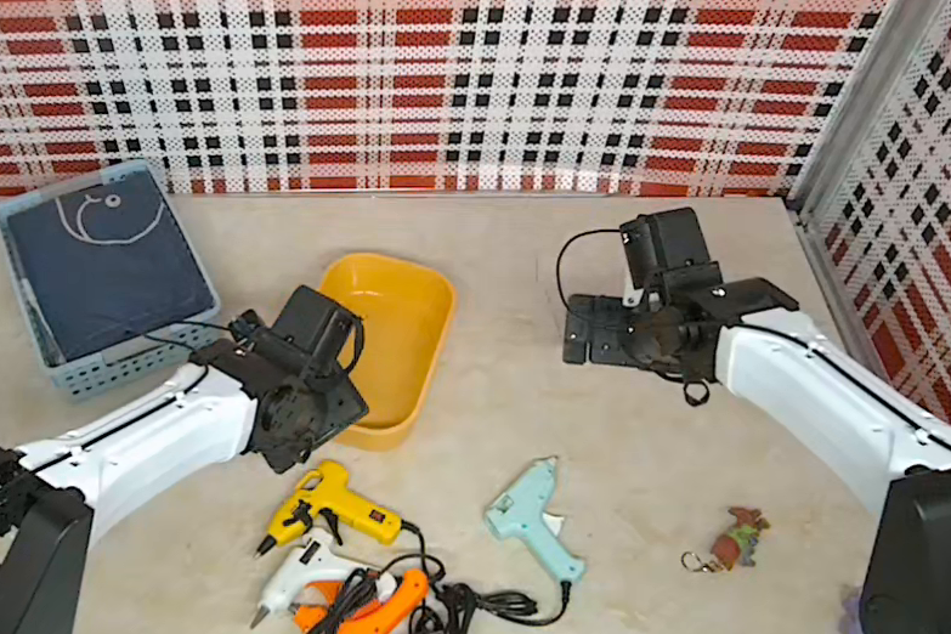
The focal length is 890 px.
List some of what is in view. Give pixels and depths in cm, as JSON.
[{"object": "red green toy keychain", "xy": [736, 547], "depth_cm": 90.4}, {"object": "dark blue folded cloth", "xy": [102, 265], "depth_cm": 108.2}]
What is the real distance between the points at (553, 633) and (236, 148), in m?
0.744
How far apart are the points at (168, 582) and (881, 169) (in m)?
0.988
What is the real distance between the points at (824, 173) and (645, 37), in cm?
33.6
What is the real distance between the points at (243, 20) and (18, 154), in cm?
39.1
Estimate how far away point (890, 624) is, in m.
0.498
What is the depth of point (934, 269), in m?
1.019
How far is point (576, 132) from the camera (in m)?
1.221
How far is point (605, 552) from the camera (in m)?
0.917
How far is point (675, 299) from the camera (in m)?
0.685
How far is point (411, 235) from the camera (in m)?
1.208
